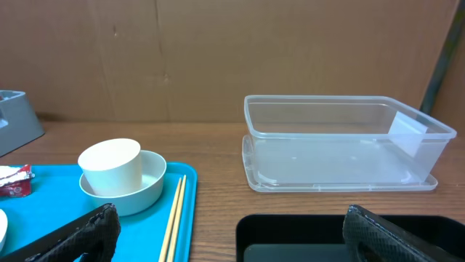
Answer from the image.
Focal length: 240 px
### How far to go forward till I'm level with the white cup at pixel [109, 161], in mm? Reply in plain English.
Along the gripper's pointing direction, the white cup at pixel [109, 161] lies ahead of the fingertips by 194mm.

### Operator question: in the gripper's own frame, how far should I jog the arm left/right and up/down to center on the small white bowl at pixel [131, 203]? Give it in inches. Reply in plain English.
In the tool frame, pointing the fingers straight at the small white bowl at pixel [131, 203] calls for a shift of 5.3in to the left and 6.0in down.

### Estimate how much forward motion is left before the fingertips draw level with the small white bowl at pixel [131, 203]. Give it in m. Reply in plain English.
For the fingertips to be even with the small white bowl at pixel [131, 203], the arm must advance 0.177m.

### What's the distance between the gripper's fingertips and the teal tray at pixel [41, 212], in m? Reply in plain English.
The Euclidean distance from the gripper fingertips to the teal tray at pixel [41, 212] is 0.377m.

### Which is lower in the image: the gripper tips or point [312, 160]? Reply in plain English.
The gripper tips are lower in the image.

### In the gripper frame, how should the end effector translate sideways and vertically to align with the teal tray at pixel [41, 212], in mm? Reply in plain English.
Aligning the claw with the teal tray at pixel [41, 212] in the gripper's own frame takes 276mm to the left and 178mm down.

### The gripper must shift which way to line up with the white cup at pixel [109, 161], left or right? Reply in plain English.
Compared with the jaws, the white cup at pixel [109, 161] is off to the left.

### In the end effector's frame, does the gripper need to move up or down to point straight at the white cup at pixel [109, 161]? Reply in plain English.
For pointing at the white cup at pixel [109, 161], the required vertical shift in the gripper frame is down.

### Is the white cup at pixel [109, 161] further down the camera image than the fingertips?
No.

